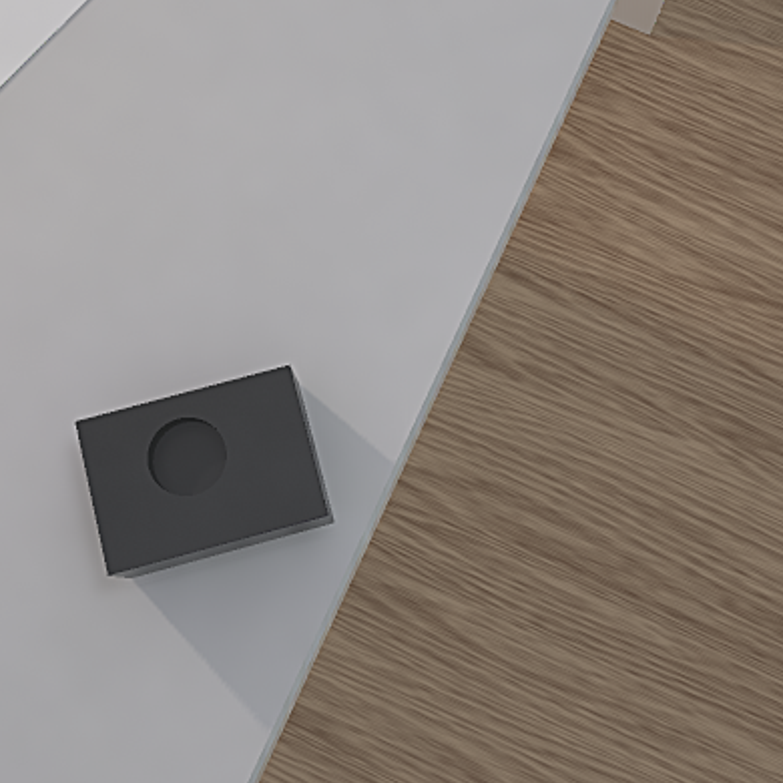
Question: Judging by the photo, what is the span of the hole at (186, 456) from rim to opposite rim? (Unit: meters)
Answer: Approx. 0.03 m.

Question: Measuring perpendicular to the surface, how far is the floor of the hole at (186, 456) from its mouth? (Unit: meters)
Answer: Approx. 0.01 m.

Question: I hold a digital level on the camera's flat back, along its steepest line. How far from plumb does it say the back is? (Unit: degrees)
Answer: Approx. 79 degrees.

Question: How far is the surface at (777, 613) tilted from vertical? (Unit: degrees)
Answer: Approx. 90 degrees.

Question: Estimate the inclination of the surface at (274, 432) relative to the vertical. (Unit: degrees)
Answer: Approx. 90 degrees.

